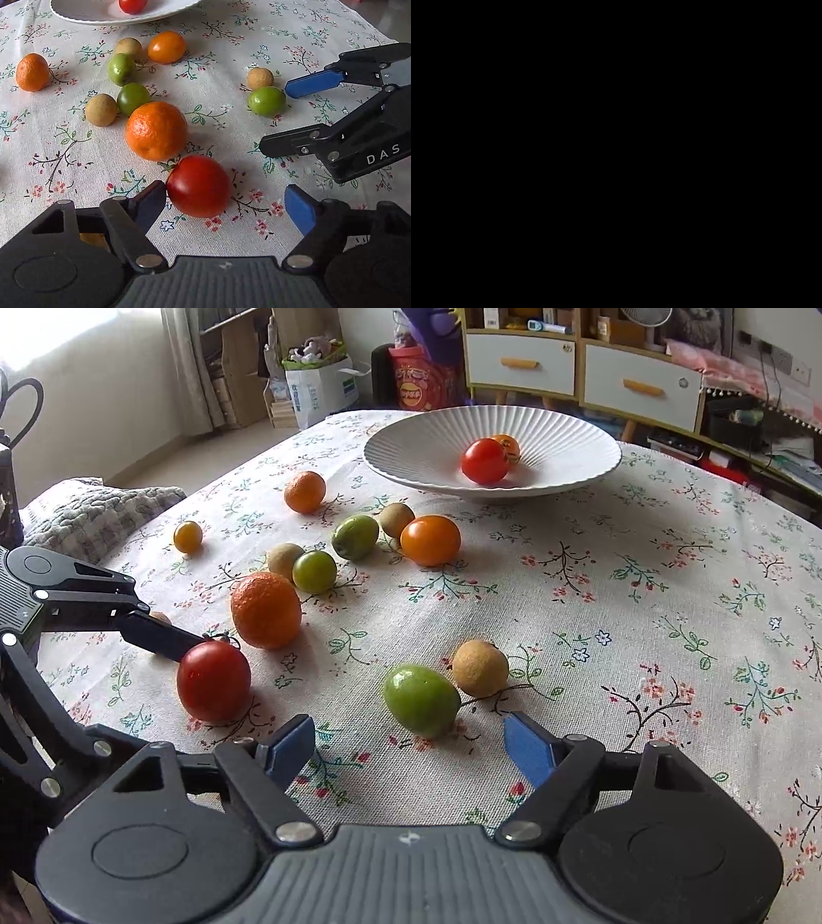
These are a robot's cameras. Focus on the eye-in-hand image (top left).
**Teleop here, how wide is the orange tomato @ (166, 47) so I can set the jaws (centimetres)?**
3.9 cm

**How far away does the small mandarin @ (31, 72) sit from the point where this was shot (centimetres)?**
17.9 cm

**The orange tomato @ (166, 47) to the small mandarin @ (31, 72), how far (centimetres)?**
13.2 cm

